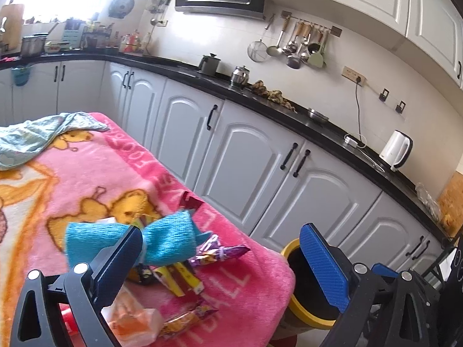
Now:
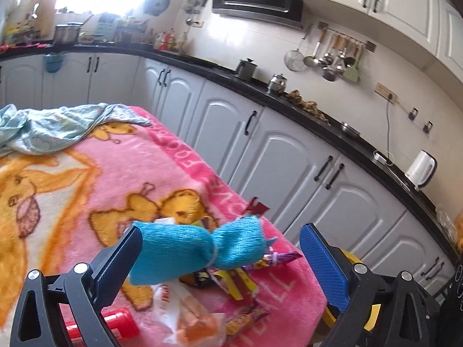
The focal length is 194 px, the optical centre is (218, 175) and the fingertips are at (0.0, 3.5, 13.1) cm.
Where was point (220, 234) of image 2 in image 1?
[149, 231]
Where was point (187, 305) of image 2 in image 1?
[121, 300]
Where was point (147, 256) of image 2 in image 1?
[80, 254]
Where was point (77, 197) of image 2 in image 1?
[37, 206]
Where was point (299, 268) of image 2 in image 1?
[254, 262]
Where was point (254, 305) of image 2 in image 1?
[199, 301]
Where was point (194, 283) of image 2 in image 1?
[139, 280]
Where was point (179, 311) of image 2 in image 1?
[114, 306]
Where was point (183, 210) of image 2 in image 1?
[131, 210]
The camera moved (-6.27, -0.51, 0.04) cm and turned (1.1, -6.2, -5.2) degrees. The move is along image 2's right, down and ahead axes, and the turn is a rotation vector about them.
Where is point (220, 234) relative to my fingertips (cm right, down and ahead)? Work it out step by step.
Match in image 1: (149, 231)
Lens distortion: too large to triangulate
Estimated depth ≈ 20.6 cm
Right of the camera ≈ 0.2 cm
Down from the camera ≈ 6.5 cm
Offset = (right, down, depth) − fingertips = (0.2, 6.5, 20.6) − (0.0, 3.5, 13.1) = (0.2, 3.0, 7.5) cm
Would closing now pinch that exact spot? no
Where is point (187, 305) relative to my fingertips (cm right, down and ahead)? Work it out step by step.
Match in image 1: (121, 300)
Lens distortion: too large to triangulate
Estimated depth ≈ 15.4 cm
Right of the camera ≈ -2.9 cm
Down from the camera ≈ 12.4 cm
Offset = (right, down, depth) − fingertips = (-2.9, 12.4, 15.4) − (0.0, 3.5, 13.1) = (-2.9, 8.9, 2.3) cm
Would closing now pinch that exact spot? no
